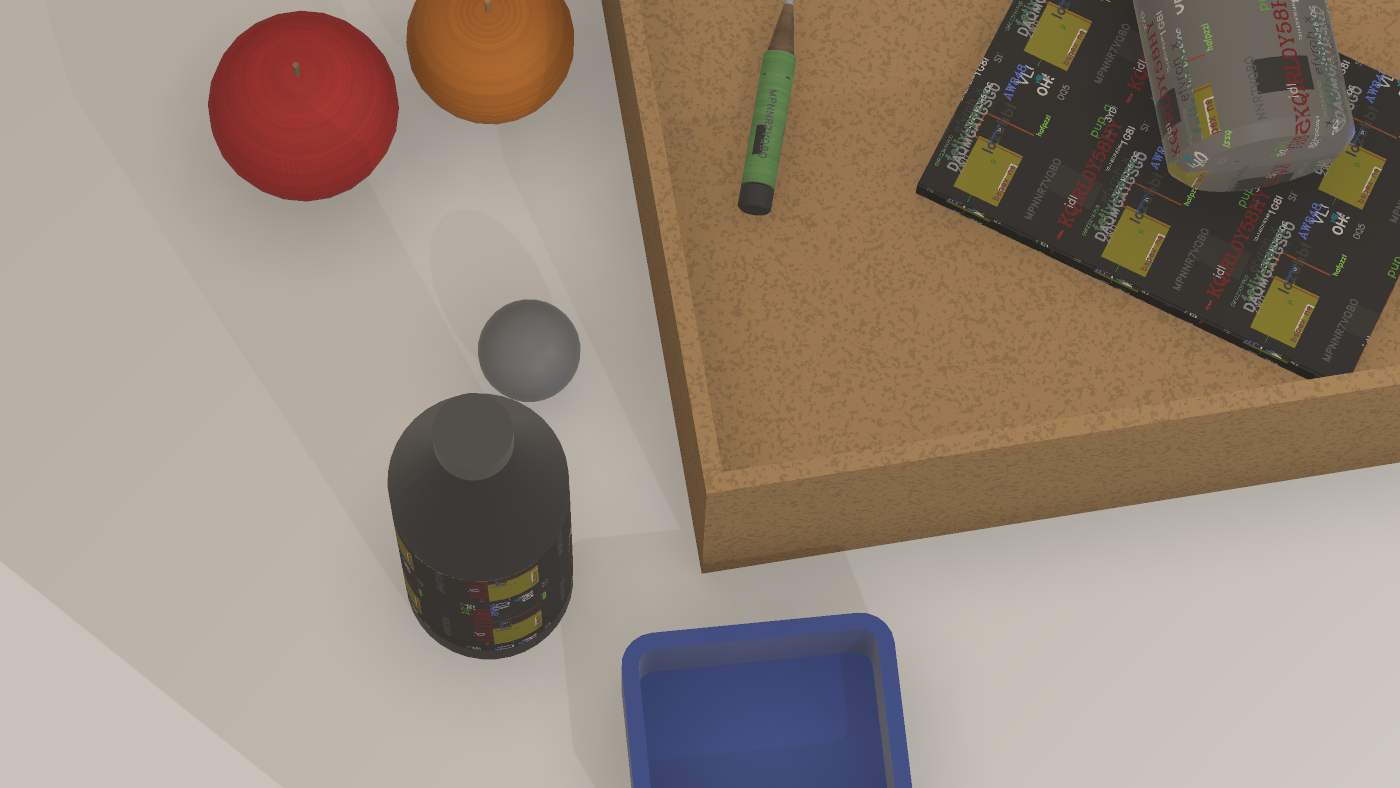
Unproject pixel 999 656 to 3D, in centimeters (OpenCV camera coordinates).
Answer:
(12.4, 10.8, 181.0)

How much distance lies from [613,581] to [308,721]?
13.8 centimetres

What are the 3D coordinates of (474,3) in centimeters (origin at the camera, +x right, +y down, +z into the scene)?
(-9.4, -16.2, 182.3)

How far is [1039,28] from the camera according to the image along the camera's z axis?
6.165 ft

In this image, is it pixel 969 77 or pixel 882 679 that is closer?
pixel 882 679

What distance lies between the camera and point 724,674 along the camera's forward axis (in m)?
1.803

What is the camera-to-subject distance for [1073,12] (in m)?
1.882

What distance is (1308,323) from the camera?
184.1 cm

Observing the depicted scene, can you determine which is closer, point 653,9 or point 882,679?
point 882,679

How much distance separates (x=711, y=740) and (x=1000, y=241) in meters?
0.250

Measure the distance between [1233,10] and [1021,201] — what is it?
0.415ft

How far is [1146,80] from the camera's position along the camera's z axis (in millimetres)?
1873

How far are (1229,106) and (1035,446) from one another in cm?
17.6

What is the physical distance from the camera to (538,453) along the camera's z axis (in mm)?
1659

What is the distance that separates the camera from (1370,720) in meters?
1.804

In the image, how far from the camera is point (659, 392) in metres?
1.842
